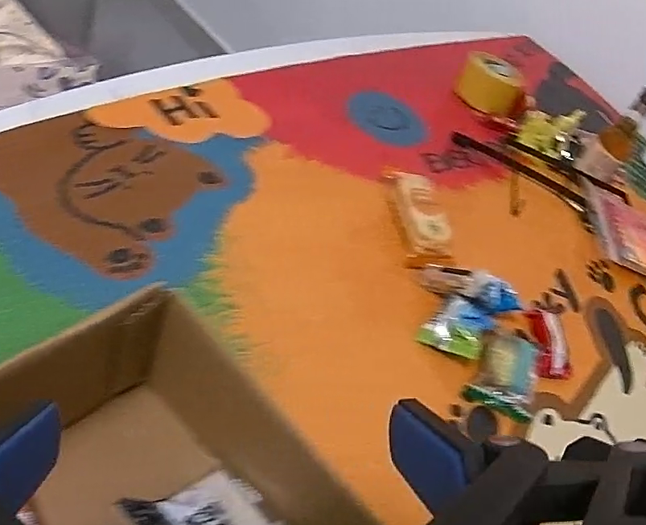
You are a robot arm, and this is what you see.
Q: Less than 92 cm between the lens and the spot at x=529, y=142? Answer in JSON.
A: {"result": true}
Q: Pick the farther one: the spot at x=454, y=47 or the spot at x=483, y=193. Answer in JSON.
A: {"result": "spot at x=454, y=47"}
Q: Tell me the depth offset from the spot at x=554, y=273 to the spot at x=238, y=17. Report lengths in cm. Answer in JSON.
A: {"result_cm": 110.6}
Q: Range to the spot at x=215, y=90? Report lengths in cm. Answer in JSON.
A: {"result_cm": 56.3}
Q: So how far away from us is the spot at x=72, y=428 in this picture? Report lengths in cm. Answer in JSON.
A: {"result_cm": 31.2}
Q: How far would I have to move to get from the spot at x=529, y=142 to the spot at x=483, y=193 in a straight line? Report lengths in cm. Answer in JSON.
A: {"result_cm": 13.8}
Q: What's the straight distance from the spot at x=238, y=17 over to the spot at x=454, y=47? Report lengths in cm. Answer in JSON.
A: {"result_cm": 104.4}
